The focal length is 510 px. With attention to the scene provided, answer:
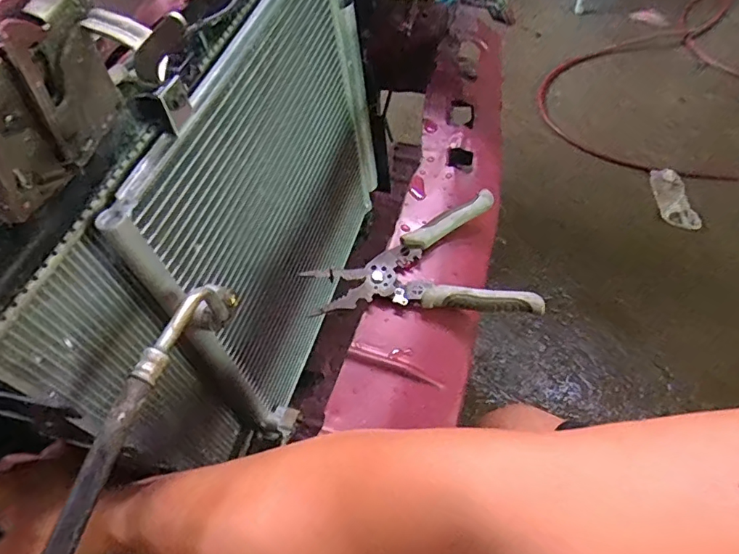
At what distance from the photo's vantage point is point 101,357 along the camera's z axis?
386 mm

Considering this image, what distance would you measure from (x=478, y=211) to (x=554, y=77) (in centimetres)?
111.6

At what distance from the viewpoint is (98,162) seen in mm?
347

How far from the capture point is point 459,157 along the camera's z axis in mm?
545

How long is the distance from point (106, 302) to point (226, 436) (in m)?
0.28

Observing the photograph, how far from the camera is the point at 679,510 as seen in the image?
19.4cm

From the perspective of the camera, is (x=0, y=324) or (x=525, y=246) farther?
(x=525, y=246)

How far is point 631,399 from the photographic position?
3.023 feet

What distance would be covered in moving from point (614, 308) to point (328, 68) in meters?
0.77

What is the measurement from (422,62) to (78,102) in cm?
55.6

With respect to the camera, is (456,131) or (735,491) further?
(456,131)

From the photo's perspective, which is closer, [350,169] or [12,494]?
[12,494]

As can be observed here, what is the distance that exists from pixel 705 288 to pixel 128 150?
3.962ft

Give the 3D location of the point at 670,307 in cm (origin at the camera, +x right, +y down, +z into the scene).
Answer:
(63.6, 6.4, 108.6)

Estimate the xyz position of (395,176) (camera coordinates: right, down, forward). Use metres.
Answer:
(0.046, -0.179, 0.916)

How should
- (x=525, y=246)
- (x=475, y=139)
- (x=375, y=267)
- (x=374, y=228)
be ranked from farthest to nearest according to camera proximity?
(x=525, y=246) → (x=374, y=228) → (x=475, y=139) → (x=375, y=267)

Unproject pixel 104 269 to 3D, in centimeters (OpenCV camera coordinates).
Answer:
(-19.3, -0.6, 37.4)

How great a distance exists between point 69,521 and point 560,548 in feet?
0.84

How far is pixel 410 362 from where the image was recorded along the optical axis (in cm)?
41.9

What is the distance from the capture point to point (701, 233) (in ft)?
3.66

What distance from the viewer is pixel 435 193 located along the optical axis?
519 mm

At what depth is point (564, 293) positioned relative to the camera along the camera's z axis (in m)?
1.05

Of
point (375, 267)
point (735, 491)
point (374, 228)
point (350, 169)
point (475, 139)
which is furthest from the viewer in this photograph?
point (374, 228)
